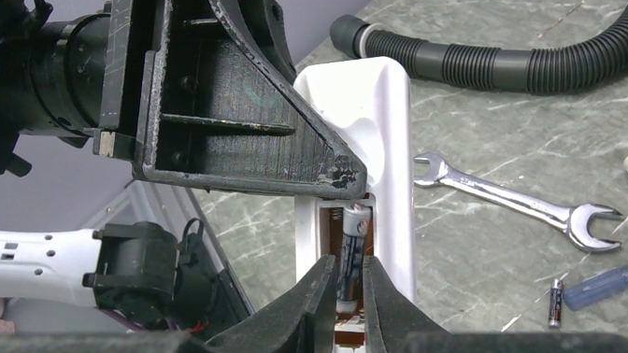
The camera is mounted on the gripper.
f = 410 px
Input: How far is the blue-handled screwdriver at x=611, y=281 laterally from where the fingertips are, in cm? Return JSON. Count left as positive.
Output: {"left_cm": -21.5}
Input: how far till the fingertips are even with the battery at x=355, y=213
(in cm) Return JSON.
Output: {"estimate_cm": 1.8}
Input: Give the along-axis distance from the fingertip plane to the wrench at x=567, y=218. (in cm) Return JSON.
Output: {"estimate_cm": 16.1}
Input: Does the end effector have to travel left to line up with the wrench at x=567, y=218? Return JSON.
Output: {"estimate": false}
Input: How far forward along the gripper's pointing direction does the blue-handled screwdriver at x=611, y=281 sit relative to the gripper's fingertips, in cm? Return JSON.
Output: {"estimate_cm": 9.4}
